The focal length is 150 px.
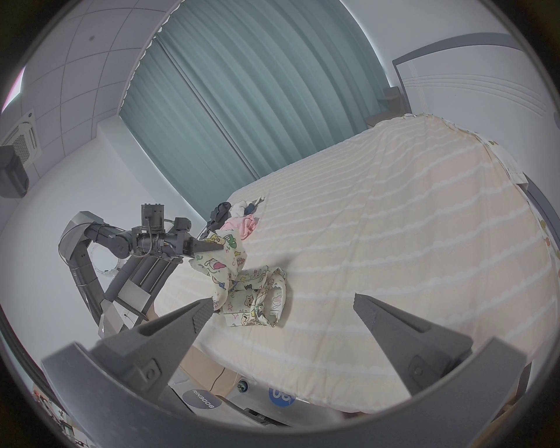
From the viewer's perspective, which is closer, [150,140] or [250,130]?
[250,130]

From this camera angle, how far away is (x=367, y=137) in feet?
2.684

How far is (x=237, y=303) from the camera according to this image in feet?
1.384

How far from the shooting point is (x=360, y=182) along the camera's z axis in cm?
55.8

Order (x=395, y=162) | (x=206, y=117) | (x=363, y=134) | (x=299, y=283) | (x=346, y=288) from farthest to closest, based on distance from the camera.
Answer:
(x=206, y=117) → (x=363, y=134) → (x=395, y=162) → (x=299, y=283) → (x=346, y=288)

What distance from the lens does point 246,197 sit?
134.2cm

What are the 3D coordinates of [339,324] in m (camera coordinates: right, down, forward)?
(0.125, 0.206, 0.266)

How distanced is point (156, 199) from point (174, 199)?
326 mm

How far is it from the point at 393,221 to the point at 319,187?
1.421ft

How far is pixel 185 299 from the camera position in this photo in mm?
644

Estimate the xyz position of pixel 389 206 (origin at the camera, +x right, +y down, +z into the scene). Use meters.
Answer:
(0.328, -0.054, 0.389)

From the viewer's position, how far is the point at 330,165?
85.7 cm

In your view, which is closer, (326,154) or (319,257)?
(319,257)

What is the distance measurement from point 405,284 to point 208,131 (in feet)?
7.123

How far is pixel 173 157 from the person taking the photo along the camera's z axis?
1.932m

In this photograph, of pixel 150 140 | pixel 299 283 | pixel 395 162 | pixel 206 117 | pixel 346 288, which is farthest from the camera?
pixel 150 140

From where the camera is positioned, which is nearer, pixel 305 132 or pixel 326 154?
pixel 326 154

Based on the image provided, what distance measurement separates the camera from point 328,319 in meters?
0.286

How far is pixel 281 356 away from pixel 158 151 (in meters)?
2.966

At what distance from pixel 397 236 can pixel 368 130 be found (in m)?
1.033

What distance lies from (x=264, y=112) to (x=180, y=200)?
6.982ft

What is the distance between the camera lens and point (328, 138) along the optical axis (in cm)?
136.7

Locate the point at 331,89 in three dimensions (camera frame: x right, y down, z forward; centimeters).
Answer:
(46.3, -121.2, 103.9)
